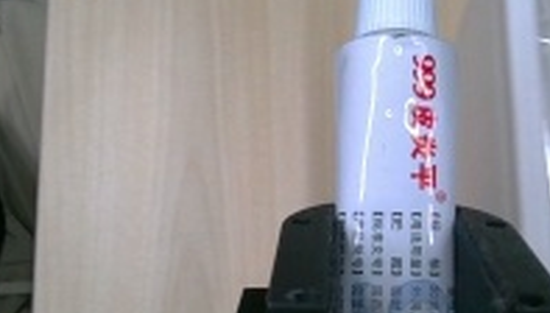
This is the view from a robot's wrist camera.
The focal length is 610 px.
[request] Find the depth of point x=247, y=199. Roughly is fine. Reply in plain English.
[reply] Around 28 cm.
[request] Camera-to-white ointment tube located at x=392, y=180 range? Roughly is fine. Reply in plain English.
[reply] 9 cm.
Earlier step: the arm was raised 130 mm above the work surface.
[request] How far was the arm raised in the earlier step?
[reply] 130 mm
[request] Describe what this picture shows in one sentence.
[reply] A white tube with a pale cap and red Chinese lettering sits between two black gripper jaws, above a light wood-grain surface.
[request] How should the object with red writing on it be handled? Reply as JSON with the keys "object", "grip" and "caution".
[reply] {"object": "white tube with red writing", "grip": "hold gently around the body", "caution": "avoid squeezing hard, as the contents could be pushed out"}
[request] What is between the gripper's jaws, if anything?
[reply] A white capped tube
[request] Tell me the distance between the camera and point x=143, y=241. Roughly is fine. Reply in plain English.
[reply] That's 27 cm.
